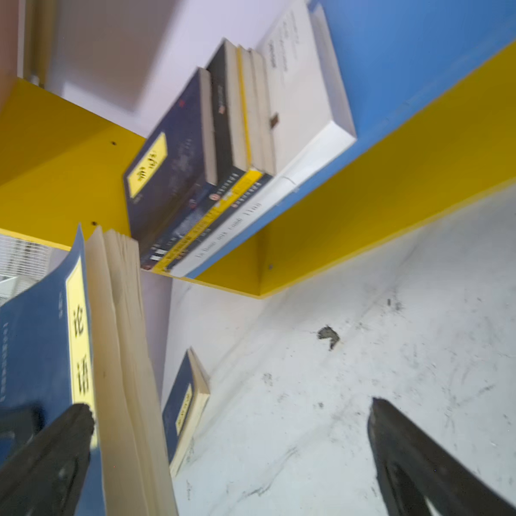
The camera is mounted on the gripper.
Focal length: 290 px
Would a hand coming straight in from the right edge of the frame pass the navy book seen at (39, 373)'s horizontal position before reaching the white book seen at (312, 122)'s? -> no
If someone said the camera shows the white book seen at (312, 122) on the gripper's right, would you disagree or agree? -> agree
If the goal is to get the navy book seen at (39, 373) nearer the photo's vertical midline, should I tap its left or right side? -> left
